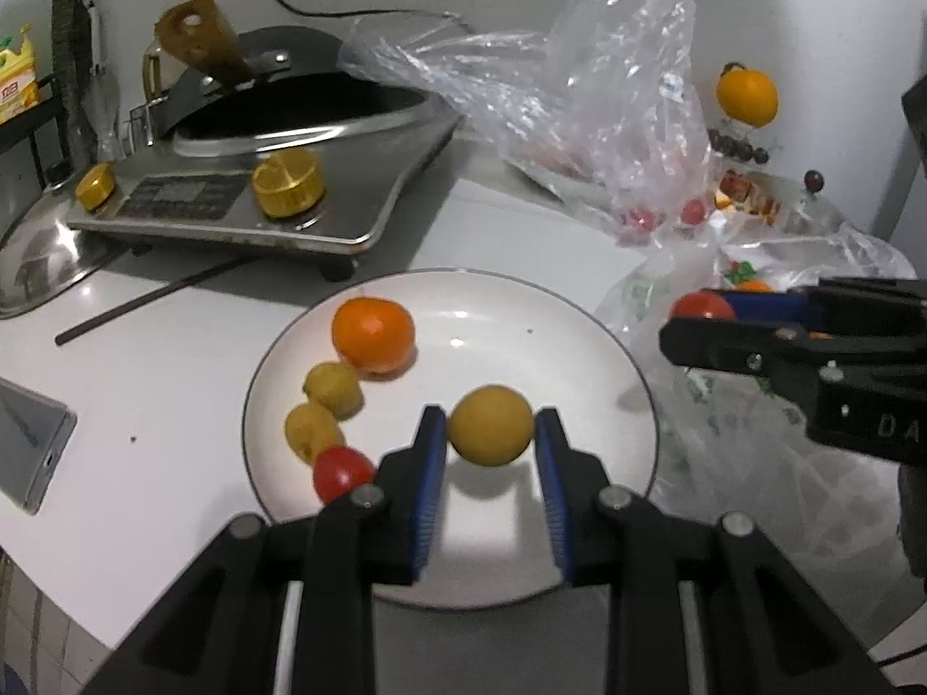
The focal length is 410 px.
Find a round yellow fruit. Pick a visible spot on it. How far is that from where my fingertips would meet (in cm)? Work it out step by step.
Where the fingertips would meet: pixel (486, 424), depth ≈ 13.1 cm
Round yellow fruit: pixel (490, 425), depth ≈ 11.0 cm
Forward = object depth - fingertip depth = 11.0 - 13.1 = -2.1 cm
Right of the fingertips ≈ 0.1 cm
Down from the fingertips ≈ -0.5 cm
Straight-line distance = sqrt(forward^2 + right^2 + down^2) = sqrt((-2.1)^2 + 0.1^2 + (-0.5)^2) = 2.2 cm
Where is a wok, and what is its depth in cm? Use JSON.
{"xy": [323, 108], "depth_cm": 28.9}
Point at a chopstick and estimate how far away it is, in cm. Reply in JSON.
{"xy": [144, 301], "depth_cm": 22.8}
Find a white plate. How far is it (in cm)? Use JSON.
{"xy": [556, 314], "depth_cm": 22.0}
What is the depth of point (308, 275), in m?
0.271
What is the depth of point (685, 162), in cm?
33.9
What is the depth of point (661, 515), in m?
0.069
